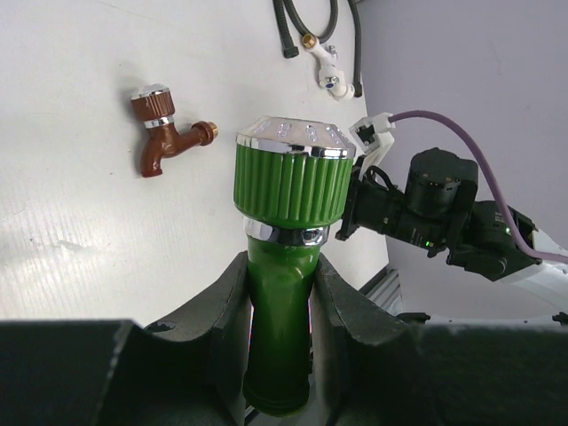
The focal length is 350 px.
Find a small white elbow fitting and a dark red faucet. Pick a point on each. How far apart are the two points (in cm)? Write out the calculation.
Small white elbow fitting: at (332, 77), depth ≈ 65.2 cm
Dark red faucet: at (153, 104), depth ≈ 32.2 cm
Difference across the image ≈ 26.3 cm
Depth difference = 65.2 - 32.2 = 33.0 cm
Distance = √(difference across the image² + depth difference²) = √(26.3² + 33.0²) = 42.2 cm
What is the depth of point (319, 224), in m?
0.102
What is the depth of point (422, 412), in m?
0.037
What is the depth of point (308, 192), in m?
0.098
